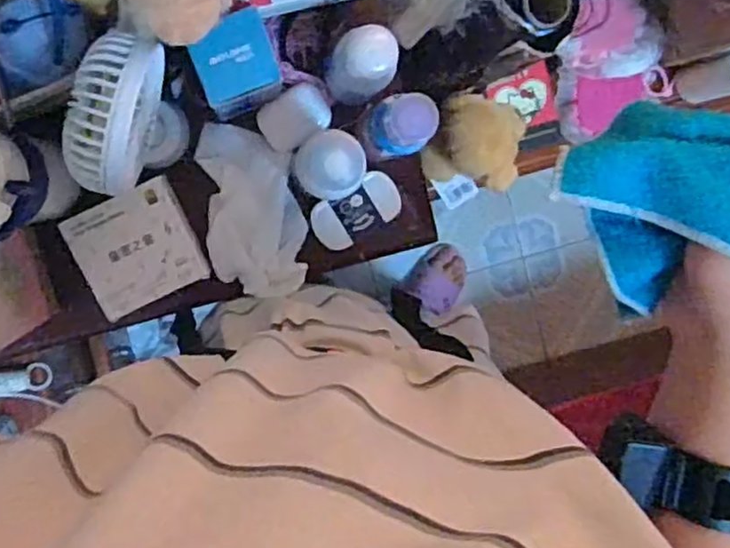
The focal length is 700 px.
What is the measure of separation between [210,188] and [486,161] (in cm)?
27.2

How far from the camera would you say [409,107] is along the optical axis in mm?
458

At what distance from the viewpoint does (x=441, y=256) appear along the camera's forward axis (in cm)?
141.3

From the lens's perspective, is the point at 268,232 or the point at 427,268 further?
the point at 427,268

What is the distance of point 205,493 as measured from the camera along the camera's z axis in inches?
8.32

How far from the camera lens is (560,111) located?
2.661ft

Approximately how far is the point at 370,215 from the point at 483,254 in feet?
2.752

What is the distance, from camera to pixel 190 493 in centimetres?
21.0

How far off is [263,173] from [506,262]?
0.909 metres

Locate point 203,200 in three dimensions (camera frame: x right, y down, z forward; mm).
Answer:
(-139, -64, 592)

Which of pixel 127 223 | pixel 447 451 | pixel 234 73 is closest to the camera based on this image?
pixel 447 451

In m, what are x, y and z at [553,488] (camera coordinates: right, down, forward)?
(0.077, 0.089, 0.295)

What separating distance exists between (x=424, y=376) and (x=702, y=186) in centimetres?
17.3

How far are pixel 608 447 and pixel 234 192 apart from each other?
350 millimetres

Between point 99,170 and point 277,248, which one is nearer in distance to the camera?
point 99,170

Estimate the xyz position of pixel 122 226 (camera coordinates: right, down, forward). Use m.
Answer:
(-0.195, -0.038, 0.548)

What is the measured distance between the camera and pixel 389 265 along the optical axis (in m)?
1.396

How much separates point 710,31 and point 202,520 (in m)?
0.749

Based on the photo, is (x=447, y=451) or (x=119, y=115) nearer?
(x=447, y=451)

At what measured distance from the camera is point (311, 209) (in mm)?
600

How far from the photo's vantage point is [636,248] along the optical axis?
397 millimetres

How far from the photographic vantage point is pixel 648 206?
37.7cm

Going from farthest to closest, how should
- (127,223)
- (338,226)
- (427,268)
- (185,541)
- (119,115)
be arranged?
(427,268) → (338,226) → (127,223) → (119,115) → (185,541)
